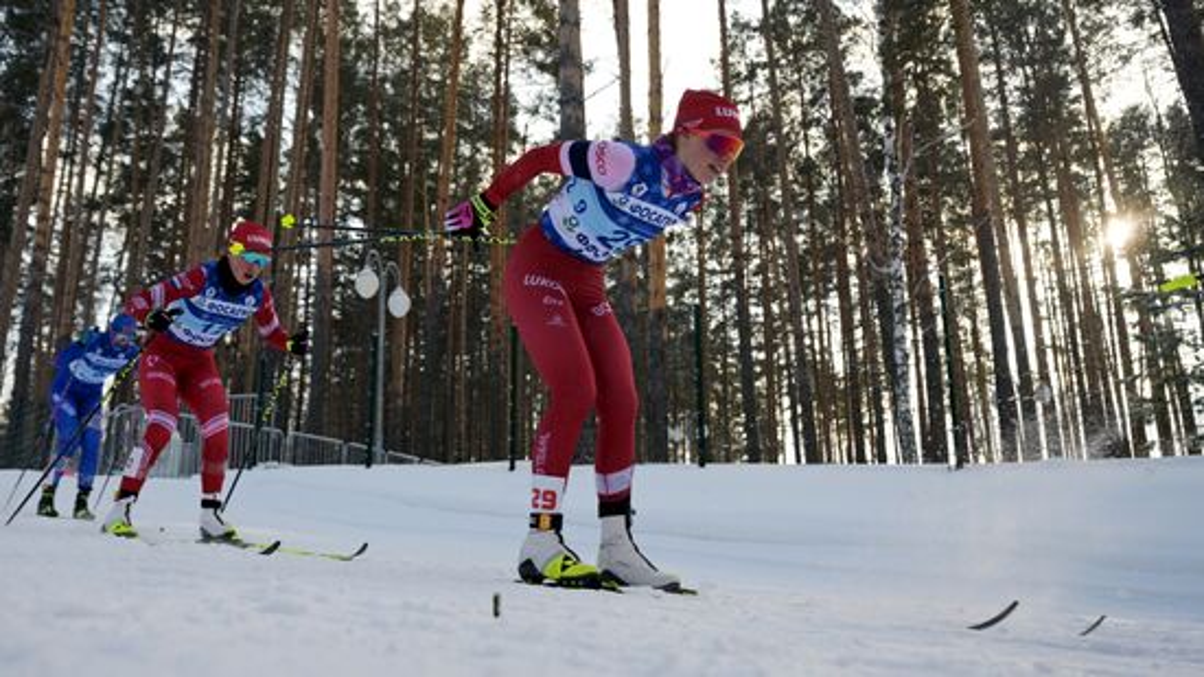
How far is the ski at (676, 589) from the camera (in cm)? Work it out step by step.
Opposite edges: (654, 588), (697, 591)
Real size ~ 17.2 cm
Apparent size = sqrt((697 - 654)**2 + (591 - 588)**2) = 43 px
Focal length ~ 860 px
Depth = focal length * real size / apparent size = 860 * 17.2 / 43 = 344.0 cm
